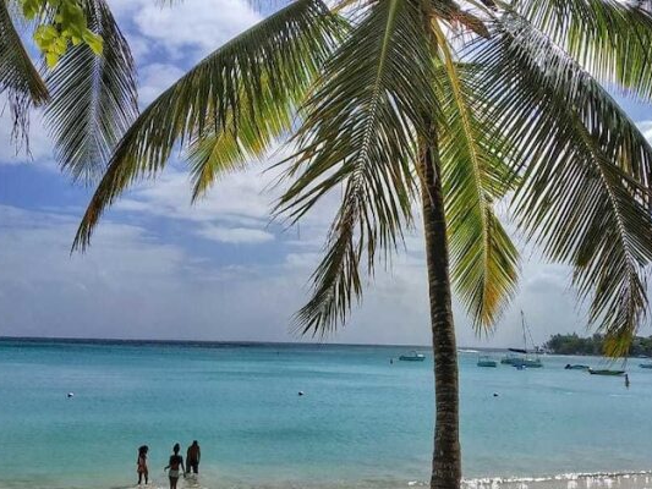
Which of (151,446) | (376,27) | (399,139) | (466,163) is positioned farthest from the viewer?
(151,446)

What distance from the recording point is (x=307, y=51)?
6.26 meters

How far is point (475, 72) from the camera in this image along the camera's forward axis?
20.0 ft

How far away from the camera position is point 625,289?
16.6ft

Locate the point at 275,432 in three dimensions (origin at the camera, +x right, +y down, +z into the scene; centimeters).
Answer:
(-224, 838, 3488)

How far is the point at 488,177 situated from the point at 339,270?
13.3 feet

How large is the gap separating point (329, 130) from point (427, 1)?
2.11m

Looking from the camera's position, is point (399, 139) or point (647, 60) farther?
point (647, 60)

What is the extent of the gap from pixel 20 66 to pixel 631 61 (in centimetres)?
514

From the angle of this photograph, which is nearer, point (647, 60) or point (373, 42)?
point (373, 42)

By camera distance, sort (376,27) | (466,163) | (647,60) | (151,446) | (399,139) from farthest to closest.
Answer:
1. (151,446)
2. (466,163)
3. (647,60)
4. (376,27)
5. (399,139)

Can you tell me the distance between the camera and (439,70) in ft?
23.3

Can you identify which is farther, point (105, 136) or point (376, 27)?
point (105, 136)

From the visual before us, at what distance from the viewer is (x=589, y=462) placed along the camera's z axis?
26.4 metres

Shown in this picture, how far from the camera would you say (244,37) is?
243 inches

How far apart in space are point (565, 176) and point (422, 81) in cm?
134

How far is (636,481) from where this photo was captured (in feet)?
61.5

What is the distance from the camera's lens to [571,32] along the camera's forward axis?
21.4ft

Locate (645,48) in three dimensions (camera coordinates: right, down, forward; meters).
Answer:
(2.57, -1.58, 6.23)

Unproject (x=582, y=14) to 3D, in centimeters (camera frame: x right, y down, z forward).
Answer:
(200, -179, 603)

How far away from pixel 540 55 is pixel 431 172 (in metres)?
1.36

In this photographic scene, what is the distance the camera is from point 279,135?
834cm

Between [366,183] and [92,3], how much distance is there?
4595 mm
